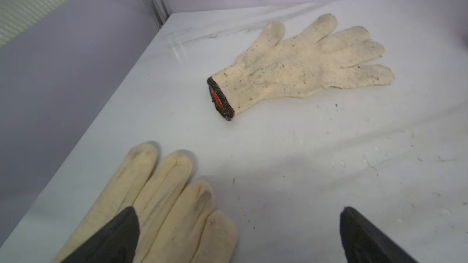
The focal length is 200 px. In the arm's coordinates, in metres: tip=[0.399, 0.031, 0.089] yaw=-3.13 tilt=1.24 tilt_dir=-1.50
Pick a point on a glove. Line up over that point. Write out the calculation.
Glove: pixel (165, 195)
Where the gripper would land: (258, 251)
Gap right in the image ~ -0.080 m
Gap up in the image ~ 0.039 m
Image right, in the arm's axes = (cos(yaw), sin(yaw)) = (cos(-3.13), sin(-3.13)) = (-1.000, -0.012)
Image up, in the arm's axes = (-sin(yaw), cos(yaw)) = (0.012, -1.000)
Move = gap right * image right + gap up * image up = -0.080 * (-1.000, -0.012) + 0.039 * (0.012, -1.000) = (0.080, -0.038) m
New position = tip + move = (0.399, 0.031) + (0.080, -0.038) = (0.479, -0.007) m
Length of the move = sqrt(0.080**2 + (-0.038)**2) = 0.089 m
Lined up before moving (within 0.02 m)? 0.089 >= 0.02, so no
